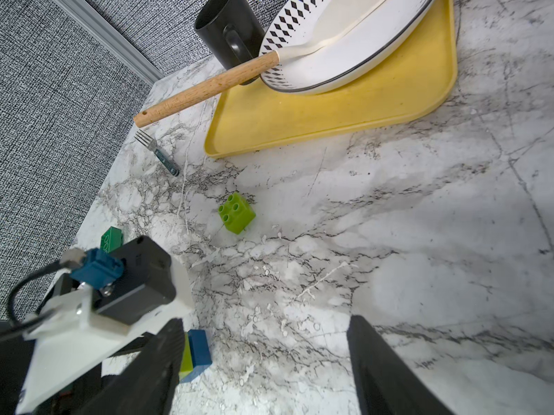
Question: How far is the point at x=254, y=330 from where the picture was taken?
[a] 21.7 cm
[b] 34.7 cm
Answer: a

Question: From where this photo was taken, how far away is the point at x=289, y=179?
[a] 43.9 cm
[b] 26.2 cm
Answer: b

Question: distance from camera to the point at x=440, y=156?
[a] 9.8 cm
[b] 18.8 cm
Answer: b

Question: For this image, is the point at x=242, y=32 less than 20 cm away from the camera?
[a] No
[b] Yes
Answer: a

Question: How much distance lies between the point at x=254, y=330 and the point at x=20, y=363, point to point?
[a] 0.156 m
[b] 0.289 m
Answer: a

